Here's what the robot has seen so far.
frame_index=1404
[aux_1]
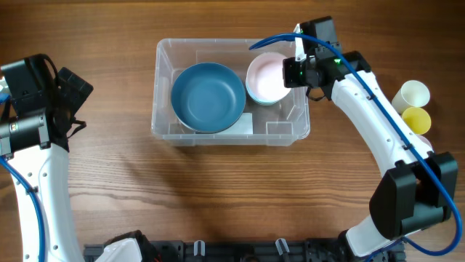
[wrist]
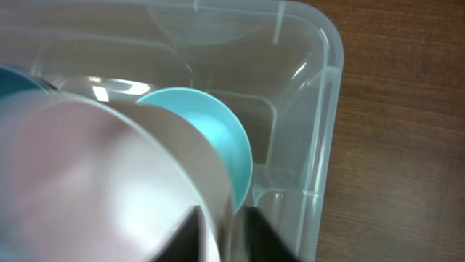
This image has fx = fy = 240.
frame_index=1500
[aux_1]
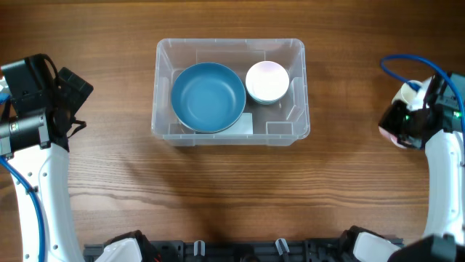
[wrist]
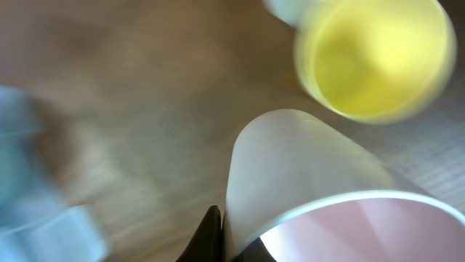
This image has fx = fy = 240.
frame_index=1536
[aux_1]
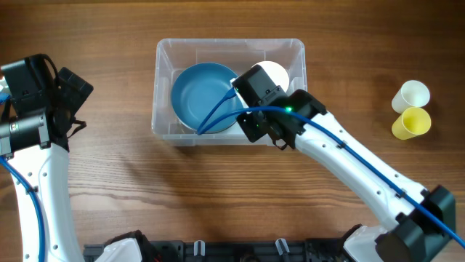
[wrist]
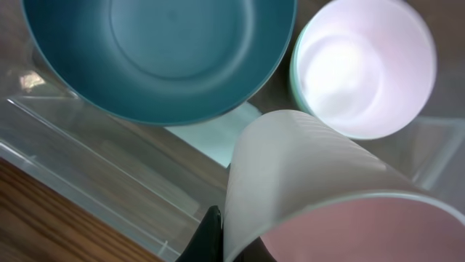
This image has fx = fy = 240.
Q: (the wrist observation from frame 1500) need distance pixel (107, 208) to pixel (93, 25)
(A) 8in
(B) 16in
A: A
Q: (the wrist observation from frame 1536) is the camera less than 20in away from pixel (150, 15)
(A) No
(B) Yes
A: B
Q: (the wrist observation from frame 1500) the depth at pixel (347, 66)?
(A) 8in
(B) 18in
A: A
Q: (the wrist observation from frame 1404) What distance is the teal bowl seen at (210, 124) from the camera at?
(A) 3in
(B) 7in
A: B
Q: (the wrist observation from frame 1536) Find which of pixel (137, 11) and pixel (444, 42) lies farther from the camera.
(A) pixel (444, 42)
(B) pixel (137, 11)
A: A
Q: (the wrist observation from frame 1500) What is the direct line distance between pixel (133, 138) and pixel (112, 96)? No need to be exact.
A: 2in
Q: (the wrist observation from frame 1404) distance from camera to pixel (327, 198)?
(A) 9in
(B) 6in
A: A
